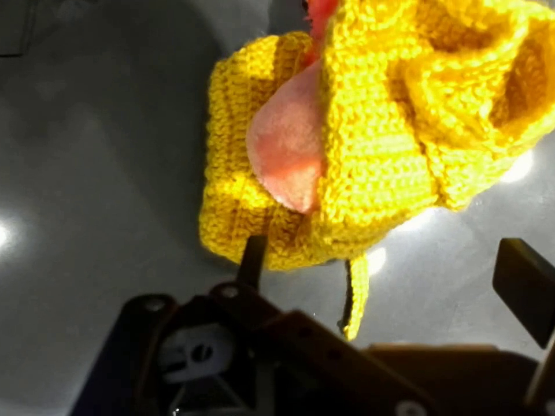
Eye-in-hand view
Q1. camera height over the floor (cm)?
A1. It's 28.8 centimetres up.

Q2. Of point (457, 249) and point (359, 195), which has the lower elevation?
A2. It's point (457, 249).

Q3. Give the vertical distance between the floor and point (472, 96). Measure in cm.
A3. It's 10.1 centimetres up.

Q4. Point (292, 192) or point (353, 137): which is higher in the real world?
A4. It's point (353, 137).

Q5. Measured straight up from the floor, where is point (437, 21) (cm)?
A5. Its height is 10.0 centimetres.

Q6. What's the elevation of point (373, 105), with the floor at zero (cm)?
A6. Its height is 9.9 centimetres.

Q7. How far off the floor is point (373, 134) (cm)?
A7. Its height is 9.9 centimetres.

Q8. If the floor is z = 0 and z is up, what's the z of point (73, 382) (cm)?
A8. Its height is 0.0 centimetres.

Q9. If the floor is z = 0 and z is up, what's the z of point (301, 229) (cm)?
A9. It's 3.1 centimetres up.

